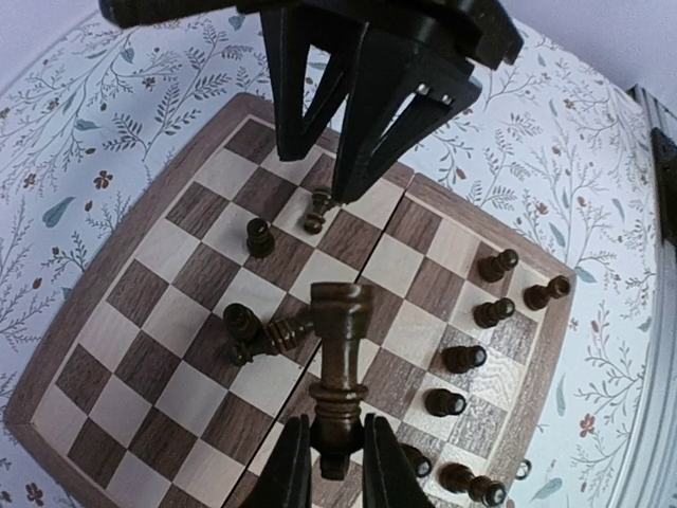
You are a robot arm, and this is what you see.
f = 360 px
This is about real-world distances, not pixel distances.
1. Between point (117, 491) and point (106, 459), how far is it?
Straight line: 1.9 cm.
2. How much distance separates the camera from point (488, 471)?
About 16.7 cm.
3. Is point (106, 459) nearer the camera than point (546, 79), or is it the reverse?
Point (106, 459) is nearer.
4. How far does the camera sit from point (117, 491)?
Approximately 13.9 cm.
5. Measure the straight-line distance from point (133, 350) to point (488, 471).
approx 21.0 cm
